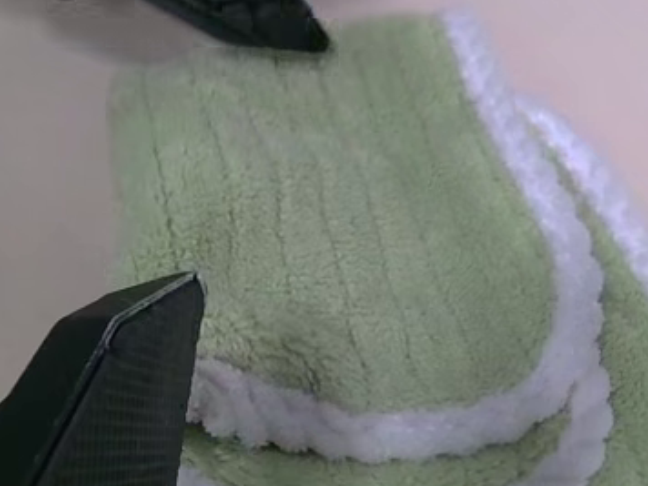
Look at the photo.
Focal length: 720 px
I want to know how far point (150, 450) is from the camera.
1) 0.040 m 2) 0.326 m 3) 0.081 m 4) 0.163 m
3
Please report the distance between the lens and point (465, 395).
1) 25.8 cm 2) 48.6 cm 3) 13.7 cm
3
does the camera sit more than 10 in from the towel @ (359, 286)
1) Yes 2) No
2
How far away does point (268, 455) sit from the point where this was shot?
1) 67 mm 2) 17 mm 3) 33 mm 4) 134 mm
4
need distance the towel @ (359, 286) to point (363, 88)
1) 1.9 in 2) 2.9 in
2
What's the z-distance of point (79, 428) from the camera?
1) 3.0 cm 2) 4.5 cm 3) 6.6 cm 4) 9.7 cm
3
